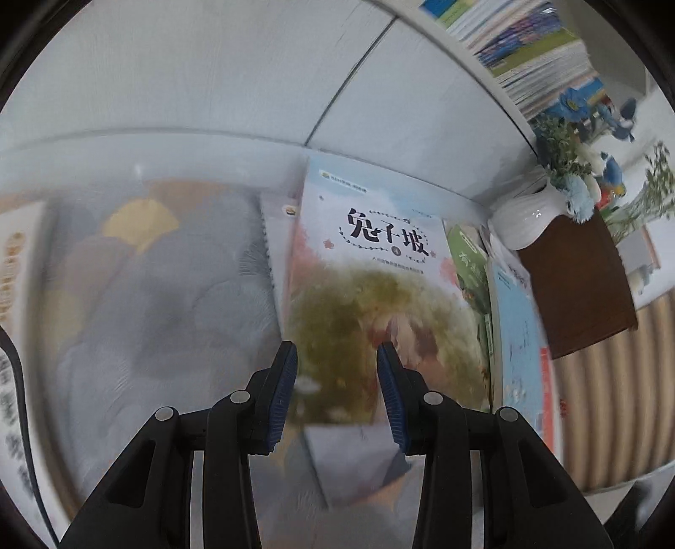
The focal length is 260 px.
From the camera, how far is the spot at pixel x=453, y=194? Roughly is fine. Write numbers in words.
thirty-nine centimetres

depth from camera for the spot at pixel x=207, y=399
Roughly is fine. Write numbers in words.
eleven centimetres

Which is closest to the camera between the spot at pixel x=522, y=99 and the spot at pixel x=372, y=350?
the spot at pixel x=372, y=350

Estimate the distance between the camera and the spot at pixel x=428, y=323. Roughly is fine. Write numbers in words.
nineteen centimetres

